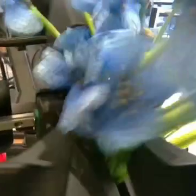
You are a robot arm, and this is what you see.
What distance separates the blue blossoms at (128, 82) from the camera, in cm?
Roughly 8.4 cm
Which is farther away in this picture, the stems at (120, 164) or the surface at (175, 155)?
The stems at (120, 164)
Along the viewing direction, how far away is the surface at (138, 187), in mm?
Roughly 84 mm
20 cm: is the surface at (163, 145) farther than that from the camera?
No
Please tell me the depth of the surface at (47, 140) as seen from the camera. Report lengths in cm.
Roughly 7.2 cm
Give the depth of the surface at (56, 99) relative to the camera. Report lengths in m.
Roughly 0.112 m
